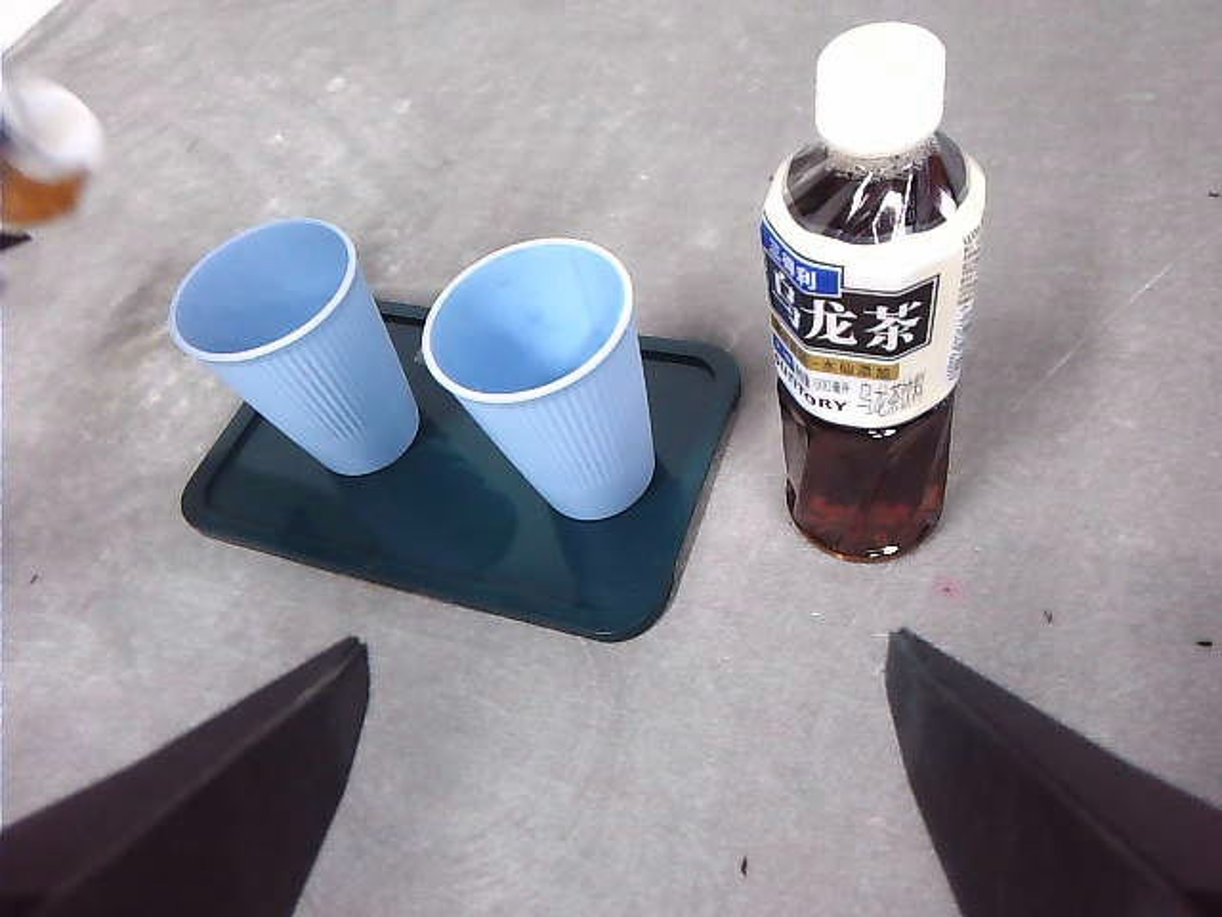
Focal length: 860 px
[request] How far is it from the black tray at (447, 524) over to the white cap at (881, 75) in centimetres? Don't use digits.
[reply] twenty-eight centimetres
[request] What distance is the blue cup at (277, 314) from the camera at in centimetres? Don't use digits.
[reply] forty-one centimetres
[request] How much is the width of the blue cup at (277, 314) in centimetres? Don't use digits.
[reply] seven centimetres
[request] What is the depth value of the dark tea bottle at (875, 209) in centimetres? Don't use digits.
[reply] twenty-two centimetres
[request] Which is farther out, the black tray at (447, 524) or the white cap at (881, 75)?
[reply] the black tray
